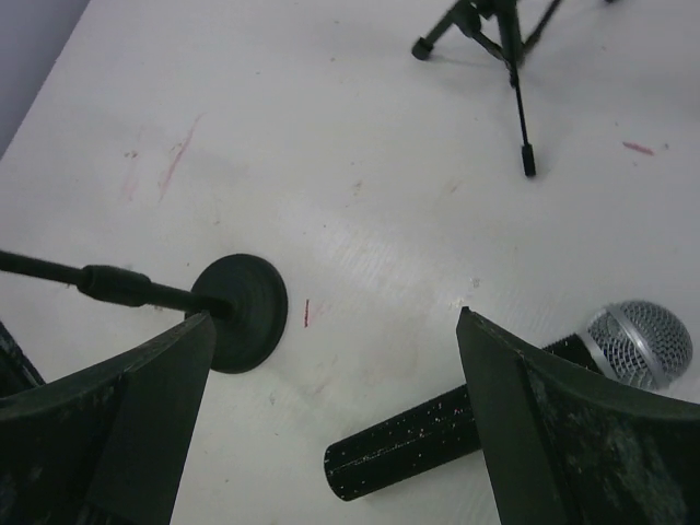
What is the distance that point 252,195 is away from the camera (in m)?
0.428

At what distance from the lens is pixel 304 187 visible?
0.401m

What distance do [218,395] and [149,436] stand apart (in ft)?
1.003

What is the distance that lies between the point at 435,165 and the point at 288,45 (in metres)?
0.234

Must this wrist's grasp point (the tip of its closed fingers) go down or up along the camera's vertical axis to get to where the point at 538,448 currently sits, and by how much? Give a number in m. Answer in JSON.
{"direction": "down", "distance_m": 0.018}

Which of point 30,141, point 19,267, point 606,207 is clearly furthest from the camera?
point 30,141

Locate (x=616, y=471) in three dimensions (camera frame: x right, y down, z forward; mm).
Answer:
(38, 30, 61)

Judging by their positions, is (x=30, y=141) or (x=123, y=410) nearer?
(x=123, y=410)

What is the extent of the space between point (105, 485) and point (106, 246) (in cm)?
49.6

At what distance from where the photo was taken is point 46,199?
1.946 feet

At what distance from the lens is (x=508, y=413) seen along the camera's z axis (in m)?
0.102

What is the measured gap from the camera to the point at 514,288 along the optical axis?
0.300m

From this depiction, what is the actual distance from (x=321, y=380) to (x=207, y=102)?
13.68 inches

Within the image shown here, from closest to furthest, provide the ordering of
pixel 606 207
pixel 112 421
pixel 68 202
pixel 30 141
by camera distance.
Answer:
pixel 112 421 → pixel 606 207 → pixel 68 202 → pixel 30 141

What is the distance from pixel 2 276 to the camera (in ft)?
1.949

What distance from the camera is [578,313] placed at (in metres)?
0.279

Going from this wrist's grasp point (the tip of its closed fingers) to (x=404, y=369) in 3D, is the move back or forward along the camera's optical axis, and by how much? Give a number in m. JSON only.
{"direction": "forward", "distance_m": 0.170}

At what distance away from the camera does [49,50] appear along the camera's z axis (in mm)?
708

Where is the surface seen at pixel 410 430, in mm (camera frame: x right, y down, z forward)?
(37, 107, 276)

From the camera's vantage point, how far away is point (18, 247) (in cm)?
59.5

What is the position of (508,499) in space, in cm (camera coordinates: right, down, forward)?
(3.8, 5.7, 10.4)

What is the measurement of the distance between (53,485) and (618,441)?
0.286ft

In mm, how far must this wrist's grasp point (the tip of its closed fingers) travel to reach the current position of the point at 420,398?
186

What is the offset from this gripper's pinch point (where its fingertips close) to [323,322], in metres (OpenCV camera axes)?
(-0.019, 0.028, 0.210)

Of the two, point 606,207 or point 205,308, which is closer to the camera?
point 606,207

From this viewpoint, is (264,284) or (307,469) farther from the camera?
(264,284)

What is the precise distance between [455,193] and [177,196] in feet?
1.014
